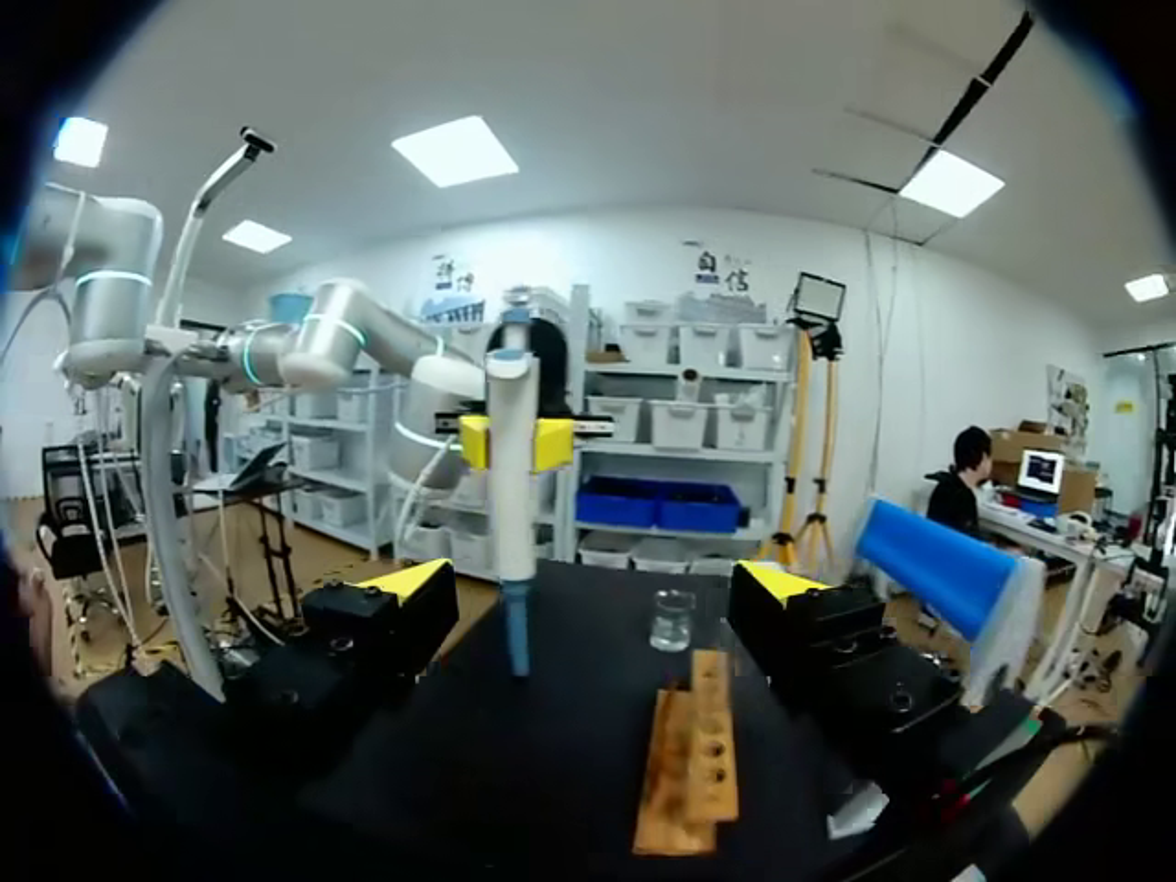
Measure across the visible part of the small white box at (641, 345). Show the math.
Real size ≈ 25.9 cm
Edges: (621, 345), (669, 345)
Size in pixels = 669 - 621 = 48 px
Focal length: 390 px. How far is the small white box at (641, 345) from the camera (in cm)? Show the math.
Depth = focal length · real size / size in pixels = 390 · 25.9 / 48 = 210.4 cm
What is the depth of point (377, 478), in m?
2.567
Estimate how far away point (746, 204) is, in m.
2.246
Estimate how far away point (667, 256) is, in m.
2.438
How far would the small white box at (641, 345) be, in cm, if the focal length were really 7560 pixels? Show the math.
Depth = focal length · real size / size in pixels = 7560 · 25.9 / 48 = 4079.2 cm
